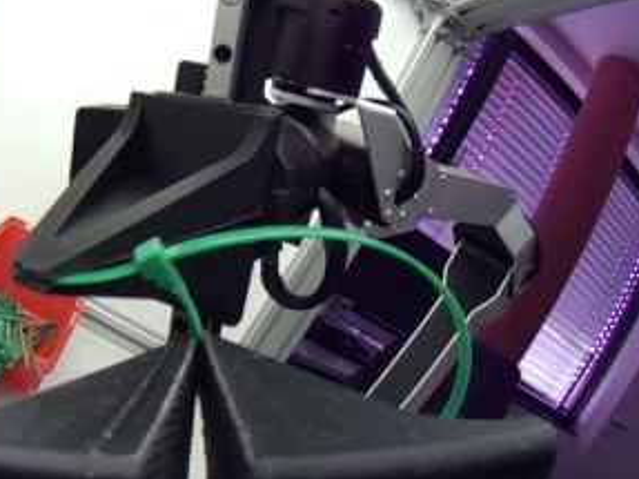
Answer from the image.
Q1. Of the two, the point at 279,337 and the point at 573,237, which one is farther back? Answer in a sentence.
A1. It would be the point at 573,237.

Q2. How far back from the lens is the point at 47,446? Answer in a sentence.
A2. The camera is 0.04 meters from the point at 47,446.

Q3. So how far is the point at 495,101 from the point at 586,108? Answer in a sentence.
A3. That's roughly 0.59 meters.

